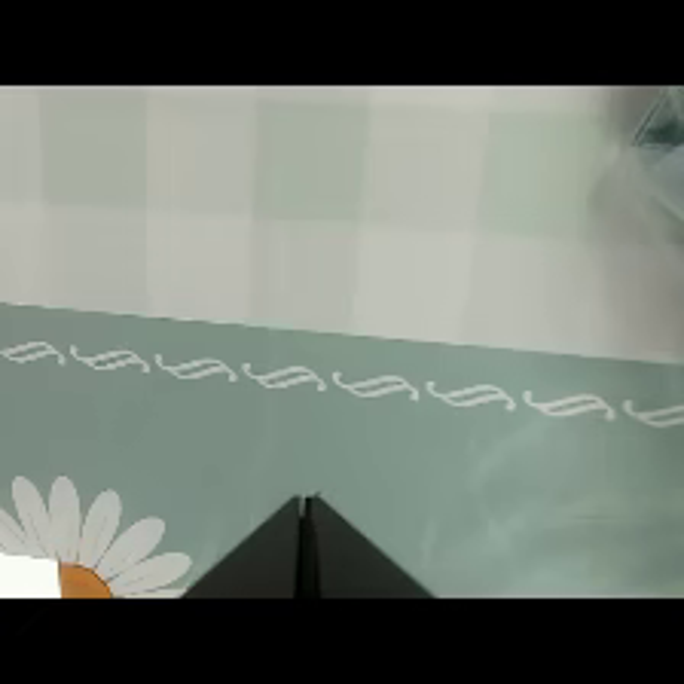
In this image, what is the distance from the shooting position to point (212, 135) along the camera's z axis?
257 millimetres

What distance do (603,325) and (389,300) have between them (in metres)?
0.078

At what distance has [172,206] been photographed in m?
0.268

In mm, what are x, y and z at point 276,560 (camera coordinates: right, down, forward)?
(-4, 38, 149)

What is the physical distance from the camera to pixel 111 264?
0.278m

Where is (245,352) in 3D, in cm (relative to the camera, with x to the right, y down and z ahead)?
(-2.1, -1.1, 28.1)

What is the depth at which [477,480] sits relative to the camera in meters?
0.280

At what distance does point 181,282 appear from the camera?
0.905 feet

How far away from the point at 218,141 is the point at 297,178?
0.032 metres

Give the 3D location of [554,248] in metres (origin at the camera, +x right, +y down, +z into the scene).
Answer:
(0.092, -0.047, 0.251)

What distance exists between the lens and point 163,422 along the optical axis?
0.296 meters

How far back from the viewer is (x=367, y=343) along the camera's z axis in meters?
0.273

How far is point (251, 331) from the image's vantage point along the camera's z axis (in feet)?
0.912

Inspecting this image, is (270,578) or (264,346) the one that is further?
(264,346)

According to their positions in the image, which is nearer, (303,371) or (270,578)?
(270,578)

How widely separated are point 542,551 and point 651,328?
0.098 m

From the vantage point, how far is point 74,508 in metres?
0.316

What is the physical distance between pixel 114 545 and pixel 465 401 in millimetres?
170

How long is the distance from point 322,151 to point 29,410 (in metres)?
0.166

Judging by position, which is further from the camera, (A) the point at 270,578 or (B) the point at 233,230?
(B) the point at 233,230

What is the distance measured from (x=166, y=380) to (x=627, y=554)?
19.9cm
